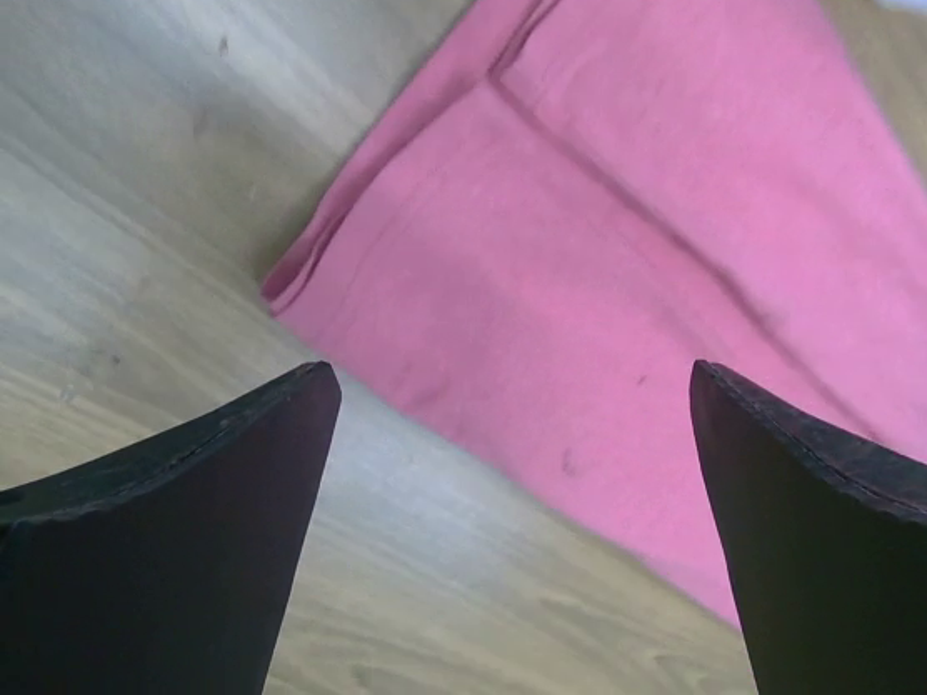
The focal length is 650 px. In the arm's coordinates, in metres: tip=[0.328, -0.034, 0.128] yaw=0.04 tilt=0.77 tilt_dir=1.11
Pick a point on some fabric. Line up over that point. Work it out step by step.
Fabric: at (639, 174)
Where the gripper would land: (394, 284)
Gap right in the picture: about 0.109 m
Gap up in the picture: about 0.040 m
Picture right, in the arm's axes = (cos(yaw), sin(yaw)) = (cos(0.04), sin(0.04)) = (0.999, 0.040)
Picture up, in the arm's axes = (-sin(yaw), cos(yaw)) = (-0.040, 0.999)
Move = gap right * picture right + gap up * picture up = 0.109 * (0.999, 0.040) + 0.040 * (-0.040, 0.999) = (0.107, 0.044) m
New position = tip + move = (0.328, -0.034) + (0.107, 0.044) = (0.435, 0.010) m
Distance to move = sqrt(0.107^2 + 0.044^2) = 0.116 m
Already lined up (within 0.02 m)? 0.116 >= 0.02, so no
